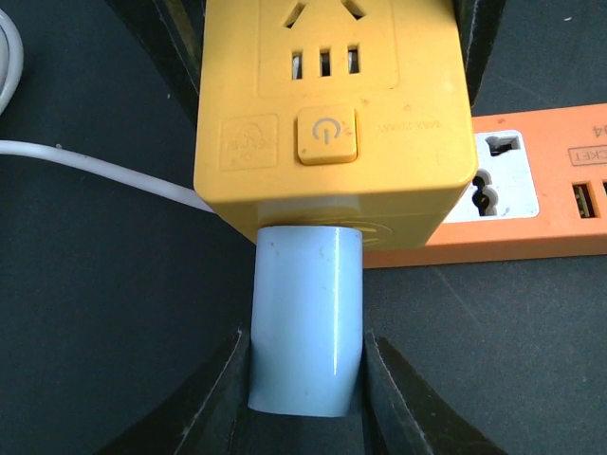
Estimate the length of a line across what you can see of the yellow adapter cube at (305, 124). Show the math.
Physical size ≈ 5.8 cm
Endpoints: (198, 124), (470, 124)
Size in pixels = 470 − 198 = 272 px
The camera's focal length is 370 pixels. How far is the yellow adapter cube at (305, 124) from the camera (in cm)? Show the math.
Depth = focal length × physical size / size in pixels = 370 × 5.8 / 272 = 7.9 cm
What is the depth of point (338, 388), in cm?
8.0
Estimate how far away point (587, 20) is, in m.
0.17
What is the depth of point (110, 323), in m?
0.17
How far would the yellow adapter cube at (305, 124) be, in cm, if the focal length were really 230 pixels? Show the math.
Depth = focal length × physical size / size in pixels = 230 × 5.8 / 272 = 4.9 cm
